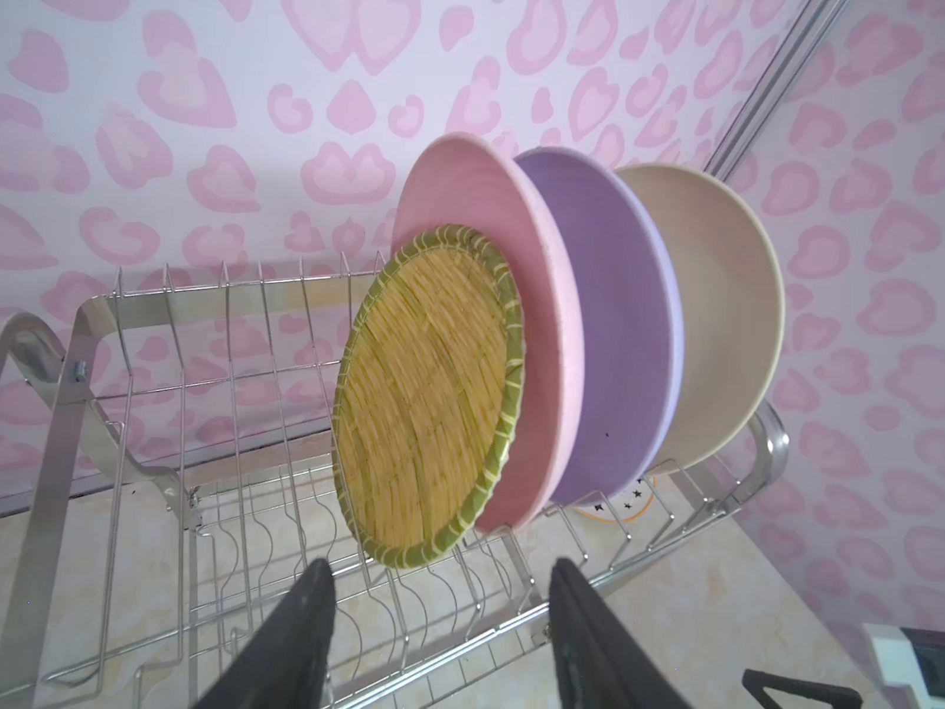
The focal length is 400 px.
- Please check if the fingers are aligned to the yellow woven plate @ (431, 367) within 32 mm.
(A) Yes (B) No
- (A) Yes
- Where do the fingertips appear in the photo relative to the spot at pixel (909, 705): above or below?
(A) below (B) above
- (B) above
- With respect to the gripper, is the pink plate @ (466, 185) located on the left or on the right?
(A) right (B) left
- (A) right
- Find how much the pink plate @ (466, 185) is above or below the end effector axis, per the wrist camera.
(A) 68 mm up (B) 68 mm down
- (A) 68 mm up
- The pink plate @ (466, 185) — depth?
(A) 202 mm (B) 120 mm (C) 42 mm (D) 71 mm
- (A) 202 mm
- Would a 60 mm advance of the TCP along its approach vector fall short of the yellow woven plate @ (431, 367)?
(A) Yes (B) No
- (A) Yes
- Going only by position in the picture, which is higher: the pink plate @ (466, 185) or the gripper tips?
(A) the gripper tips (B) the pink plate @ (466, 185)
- (B) the pink plate @ (466, 185)
